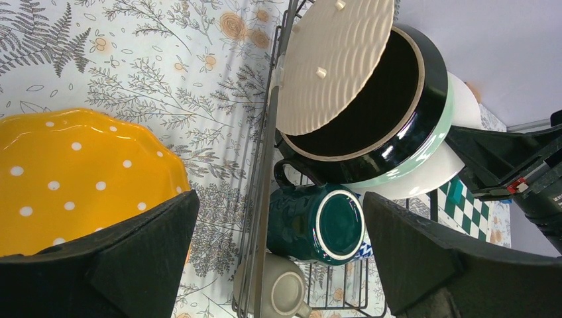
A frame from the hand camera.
[request] Would someone who claims the yellow dotted plate at [90, 170] lies right of the image centre be mistaken?
[reply] yes
[request] Which thirds line could the yellow dotted plate at [90, 170] reach without crossing the centre of the frame: right or left?
[reply] left
